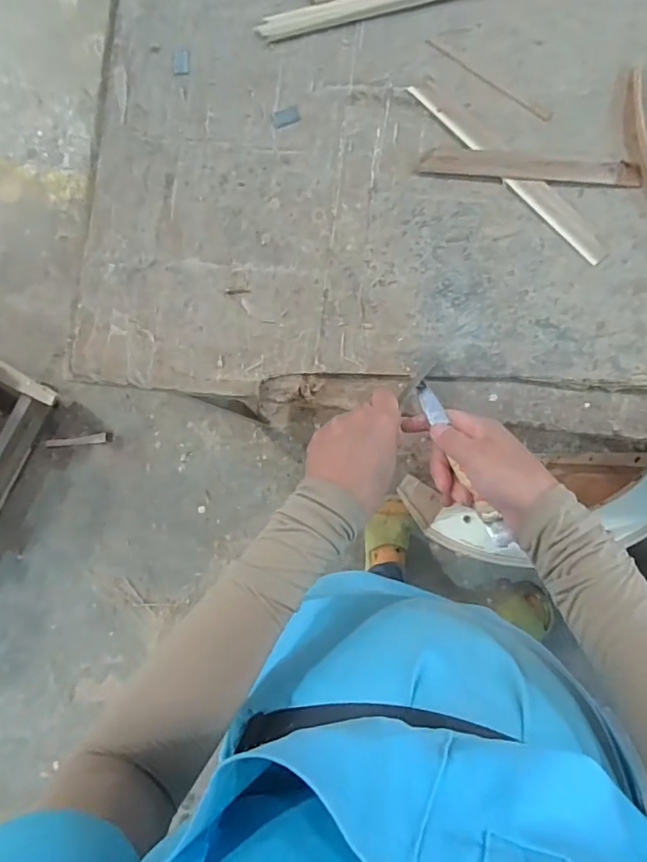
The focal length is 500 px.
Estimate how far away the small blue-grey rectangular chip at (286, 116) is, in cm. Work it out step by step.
Endpoints: (272, 122), (299, 112)
Real span: about 2.8 cm
Span in pixels = sqrt((299 - 272)^2 + (122 - 112)^2) = 29 px
Depth = focal length * real span / span in pixels = 500 * 2.8 / 29 = 48.3 cm
